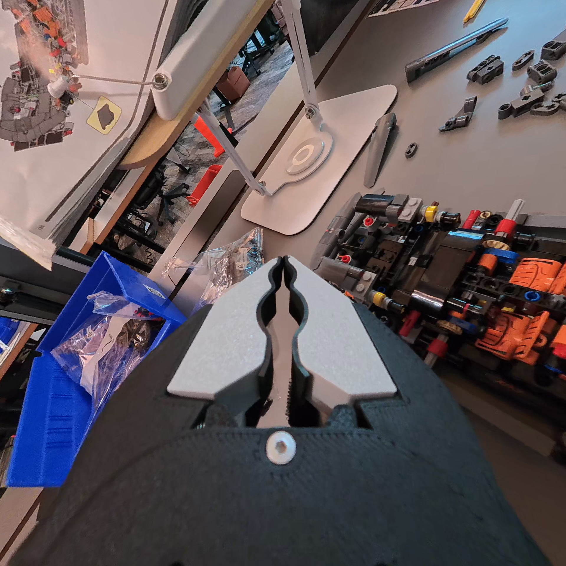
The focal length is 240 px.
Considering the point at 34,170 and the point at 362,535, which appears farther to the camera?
the point at 34,170

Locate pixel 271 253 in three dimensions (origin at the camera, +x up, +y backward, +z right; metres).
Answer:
(0.038, -0.303, -0.014)

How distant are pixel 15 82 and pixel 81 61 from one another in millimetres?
60

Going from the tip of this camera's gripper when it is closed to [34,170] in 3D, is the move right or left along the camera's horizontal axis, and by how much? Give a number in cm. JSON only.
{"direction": "left", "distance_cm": 19.7}

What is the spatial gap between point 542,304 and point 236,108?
4398mm

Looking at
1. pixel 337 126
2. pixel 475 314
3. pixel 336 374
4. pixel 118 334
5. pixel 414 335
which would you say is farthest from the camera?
pixel 118 334

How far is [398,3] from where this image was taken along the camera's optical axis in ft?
1.220

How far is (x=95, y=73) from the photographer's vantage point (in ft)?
0.614

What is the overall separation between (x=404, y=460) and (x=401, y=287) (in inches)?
4.50

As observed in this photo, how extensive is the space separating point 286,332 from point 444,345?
0.135m

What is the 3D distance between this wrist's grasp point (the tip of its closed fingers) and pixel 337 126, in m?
0.274

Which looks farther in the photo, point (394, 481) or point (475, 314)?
point (475, 314)

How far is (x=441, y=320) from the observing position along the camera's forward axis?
5.29 inches

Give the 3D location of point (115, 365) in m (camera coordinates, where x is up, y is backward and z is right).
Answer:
(-0.109, -0.314, -0.222)

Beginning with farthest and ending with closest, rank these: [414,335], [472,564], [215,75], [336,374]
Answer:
[215,75]
[414,335]
[336,374]
[472,564]

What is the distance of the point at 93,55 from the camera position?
184 millimetres

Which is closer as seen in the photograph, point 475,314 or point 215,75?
point 475,314

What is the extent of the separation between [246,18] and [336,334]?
0.894 ft

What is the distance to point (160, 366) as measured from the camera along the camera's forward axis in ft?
0.231

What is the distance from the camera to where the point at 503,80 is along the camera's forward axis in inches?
8.10

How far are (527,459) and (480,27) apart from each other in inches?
15.20

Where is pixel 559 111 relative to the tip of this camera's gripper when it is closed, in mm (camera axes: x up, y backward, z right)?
(106, -18, 197)

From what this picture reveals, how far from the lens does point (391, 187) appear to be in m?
0.231

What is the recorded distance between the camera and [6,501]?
50.0cm

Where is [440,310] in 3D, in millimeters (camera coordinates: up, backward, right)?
(-15, -127, 84)

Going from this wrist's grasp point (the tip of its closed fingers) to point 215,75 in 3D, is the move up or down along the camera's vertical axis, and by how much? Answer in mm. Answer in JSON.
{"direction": "up", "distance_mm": 163}

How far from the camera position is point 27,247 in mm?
199
